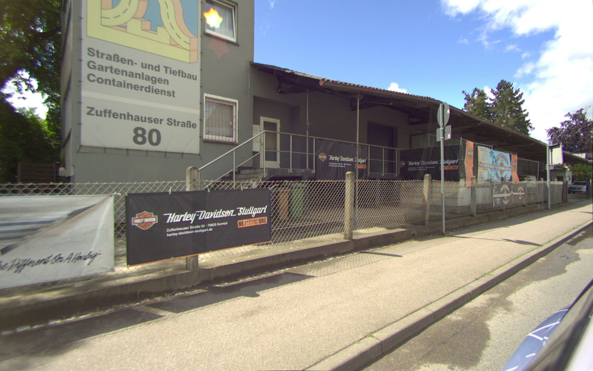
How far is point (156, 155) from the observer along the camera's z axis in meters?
8.60

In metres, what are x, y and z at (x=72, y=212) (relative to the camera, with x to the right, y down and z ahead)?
(-2.21, 0.29, 3.08)

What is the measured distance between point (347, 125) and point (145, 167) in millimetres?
8715

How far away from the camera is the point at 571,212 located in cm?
1366

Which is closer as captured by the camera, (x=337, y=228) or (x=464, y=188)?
(x=337, y=228)

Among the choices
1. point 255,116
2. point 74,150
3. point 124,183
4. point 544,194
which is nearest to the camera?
point 74,150

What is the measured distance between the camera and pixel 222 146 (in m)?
9.86

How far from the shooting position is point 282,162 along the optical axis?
12080 mm

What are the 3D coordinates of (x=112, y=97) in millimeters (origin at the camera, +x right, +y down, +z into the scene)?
(-4645, -2083, 7906)

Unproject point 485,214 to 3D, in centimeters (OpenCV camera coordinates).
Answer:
(642, 105, 1021)

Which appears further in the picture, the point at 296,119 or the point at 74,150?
the point at 296,119

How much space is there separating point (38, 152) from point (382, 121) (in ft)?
52.7

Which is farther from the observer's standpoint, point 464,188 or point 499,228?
point 464,188

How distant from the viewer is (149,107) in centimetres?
849

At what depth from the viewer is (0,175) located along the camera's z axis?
37.2 feet

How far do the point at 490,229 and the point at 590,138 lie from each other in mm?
75863

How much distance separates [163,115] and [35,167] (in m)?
7.26

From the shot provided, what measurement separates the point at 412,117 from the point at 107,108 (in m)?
15.0

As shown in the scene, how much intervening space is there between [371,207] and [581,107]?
7927 cm

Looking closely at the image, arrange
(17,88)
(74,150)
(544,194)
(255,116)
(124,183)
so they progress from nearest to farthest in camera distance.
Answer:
(74,150), (124,183), (255,116), (17,88), (544,194)

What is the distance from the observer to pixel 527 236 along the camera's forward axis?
7.81 meters

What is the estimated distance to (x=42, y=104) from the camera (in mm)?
14449

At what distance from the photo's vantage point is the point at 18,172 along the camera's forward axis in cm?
1131
